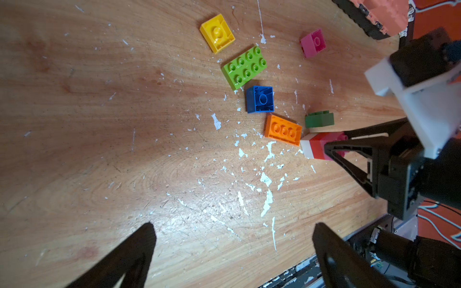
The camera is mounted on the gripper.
fingertip aim correction toward the yellow lego brick @ <215, 30> ... 2.2 cm left, 11.0 cm up
fingertips → the orange brick @ <282, 130> ... 17.7 cm
approach-axis distance from fingertips to the yellow lego brick @ <215, 30> ... 16.7 cm
